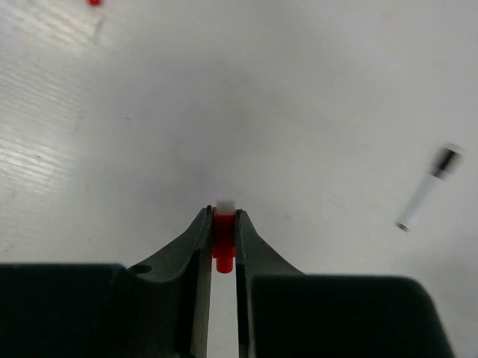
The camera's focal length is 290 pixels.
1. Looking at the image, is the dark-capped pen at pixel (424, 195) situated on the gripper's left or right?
right
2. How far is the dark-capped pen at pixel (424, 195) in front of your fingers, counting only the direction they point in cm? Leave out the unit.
12.2
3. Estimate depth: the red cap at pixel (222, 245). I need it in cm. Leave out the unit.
14.6
